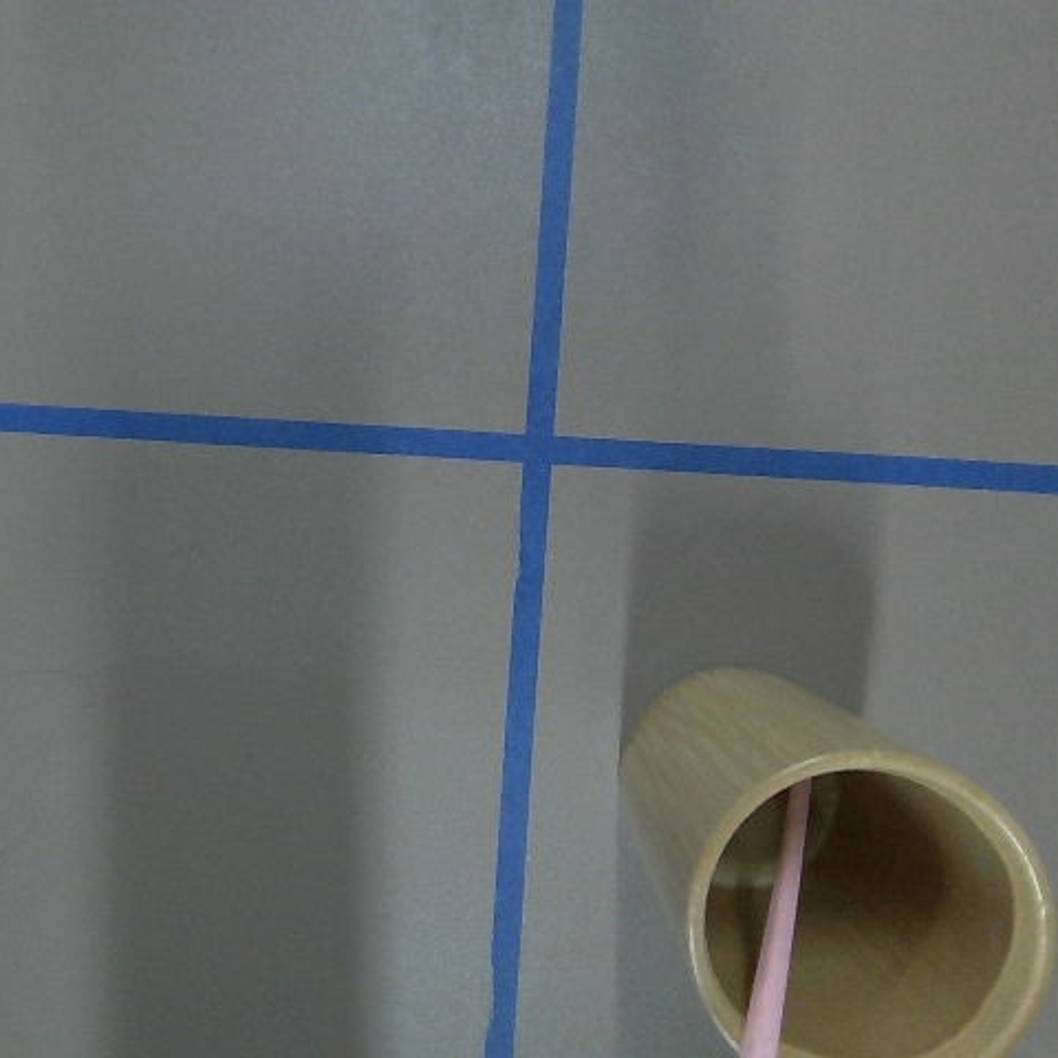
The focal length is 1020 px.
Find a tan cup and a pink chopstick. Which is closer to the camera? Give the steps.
Tan cup: pixel (924, 935), depth ≈ 26.7 cm
Pink chopstick: pixel (772, 970), depth ≈ 24.1 cm
Compare the depths: 24.1 < 26.7
Closer: pink chopstick
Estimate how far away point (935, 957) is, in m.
0.258
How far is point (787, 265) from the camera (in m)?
0.353
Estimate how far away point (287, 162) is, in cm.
35.7
